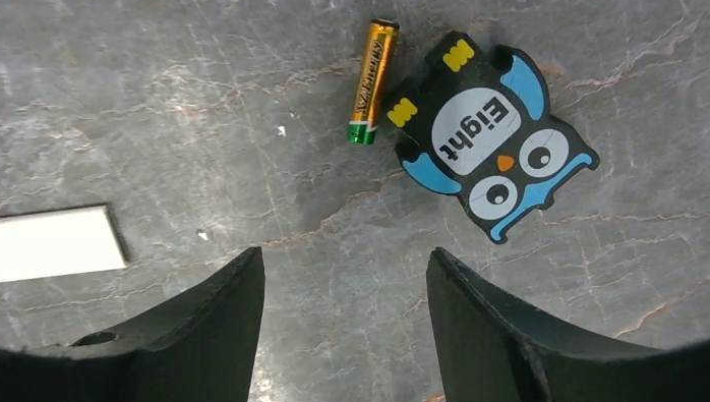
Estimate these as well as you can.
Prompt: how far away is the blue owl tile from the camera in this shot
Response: 15.2 cm

